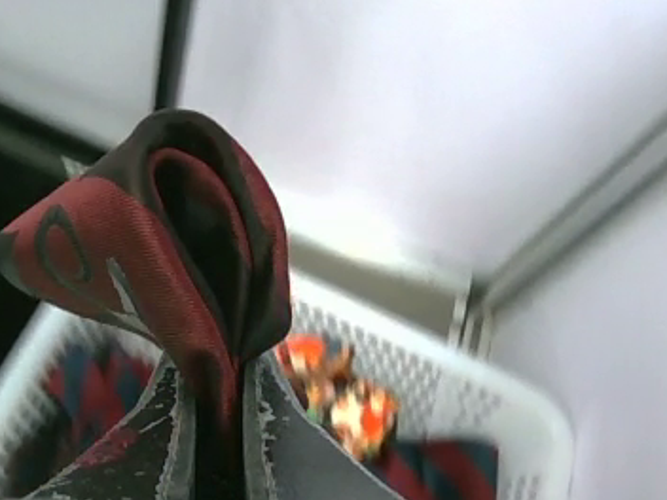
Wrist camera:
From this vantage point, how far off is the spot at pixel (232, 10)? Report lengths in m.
Roughly 0.485 m.
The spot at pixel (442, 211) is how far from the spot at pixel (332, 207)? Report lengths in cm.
approx 9.5 cm
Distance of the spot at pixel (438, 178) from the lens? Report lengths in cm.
It's about 58.3 cm away.
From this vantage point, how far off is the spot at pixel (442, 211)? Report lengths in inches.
24.2 in, roughly.
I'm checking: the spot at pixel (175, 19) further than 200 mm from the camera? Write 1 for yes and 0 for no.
1
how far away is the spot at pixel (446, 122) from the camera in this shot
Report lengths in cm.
52.8 cm.
